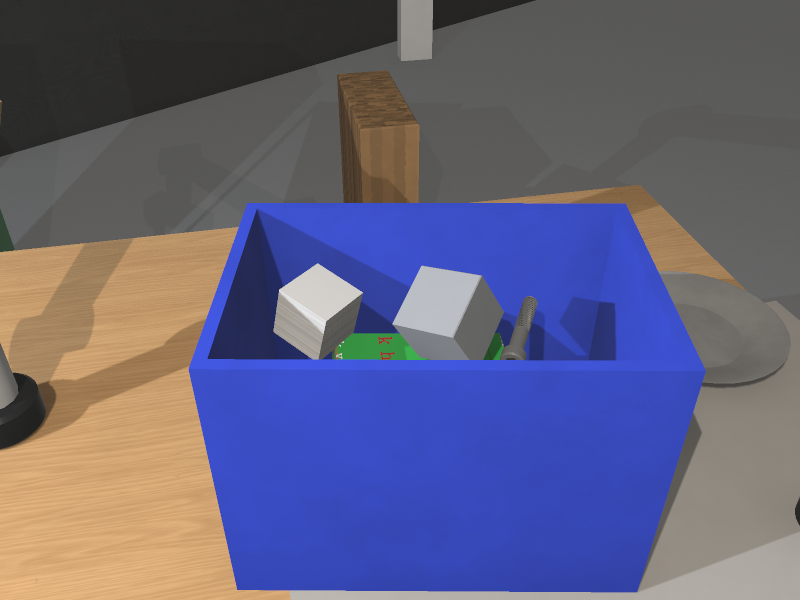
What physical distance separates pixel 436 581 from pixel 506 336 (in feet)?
0.712

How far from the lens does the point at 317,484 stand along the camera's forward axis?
0.499 m

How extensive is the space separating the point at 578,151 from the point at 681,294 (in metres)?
2.305

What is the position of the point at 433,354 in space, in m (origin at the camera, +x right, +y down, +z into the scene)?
(0.024, 0.039, 0.545)

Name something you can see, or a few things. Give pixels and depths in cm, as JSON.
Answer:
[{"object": "bolt", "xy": [520, 331], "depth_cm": 57.2}]

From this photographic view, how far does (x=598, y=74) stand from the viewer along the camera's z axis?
148.62 inches

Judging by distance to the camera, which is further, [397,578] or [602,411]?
[397,578]

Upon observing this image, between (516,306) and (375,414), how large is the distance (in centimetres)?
23.0

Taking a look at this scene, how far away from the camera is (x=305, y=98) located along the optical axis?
3.526m

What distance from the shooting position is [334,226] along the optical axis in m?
0.604

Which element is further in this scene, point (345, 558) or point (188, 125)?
point (188, 125)

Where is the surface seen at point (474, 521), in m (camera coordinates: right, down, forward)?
(0.051, 0.152, 0.520)

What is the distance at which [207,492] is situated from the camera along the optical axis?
0.645 meters

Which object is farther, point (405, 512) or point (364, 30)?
point (364, 30)

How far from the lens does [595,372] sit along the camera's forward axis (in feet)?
1.441

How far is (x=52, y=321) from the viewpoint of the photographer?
2.754 feet

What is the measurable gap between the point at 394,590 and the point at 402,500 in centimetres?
10.4

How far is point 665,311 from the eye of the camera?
48.4 cm
